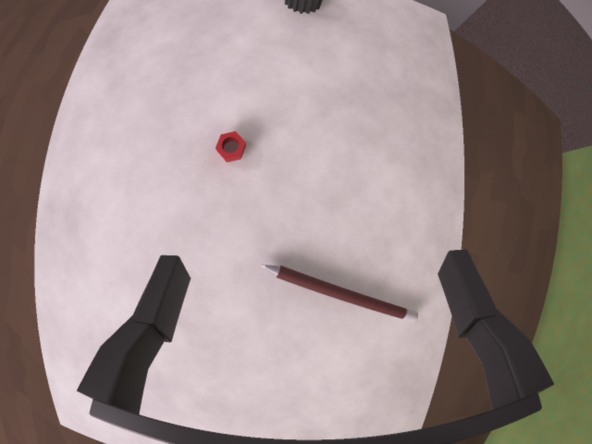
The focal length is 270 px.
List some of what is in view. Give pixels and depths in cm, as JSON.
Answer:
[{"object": "pen", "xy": [340, 292], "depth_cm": 19.3}, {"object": "nut", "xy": [225, 141], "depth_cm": 18.9}]

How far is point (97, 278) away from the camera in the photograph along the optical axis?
17.8 centimetres

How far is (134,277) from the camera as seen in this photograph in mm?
183

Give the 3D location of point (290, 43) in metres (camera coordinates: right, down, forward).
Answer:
(-0.006, -0.155, 0.204)

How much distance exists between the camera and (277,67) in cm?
20.2

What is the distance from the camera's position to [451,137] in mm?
221

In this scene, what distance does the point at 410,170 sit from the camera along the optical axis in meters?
0.21

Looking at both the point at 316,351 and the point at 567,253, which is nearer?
the point at 316,351

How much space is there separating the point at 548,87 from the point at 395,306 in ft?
8.66

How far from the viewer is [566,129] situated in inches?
55.23

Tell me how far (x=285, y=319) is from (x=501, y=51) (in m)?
2.30

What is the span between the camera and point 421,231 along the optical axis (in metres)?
0.21

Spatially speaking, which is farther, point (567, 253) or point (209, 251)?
point (567, 253)

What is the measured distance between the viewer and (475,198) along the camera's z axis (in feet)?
0.73

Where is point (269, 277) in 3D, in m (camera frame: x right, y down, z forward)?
(-0.019, 0.041, 0.196)

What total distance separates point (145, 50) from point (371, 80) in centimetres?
20.6

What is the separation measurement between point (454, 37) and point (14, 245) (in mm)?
521

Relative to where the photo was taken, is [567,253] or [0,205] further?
[567,253]
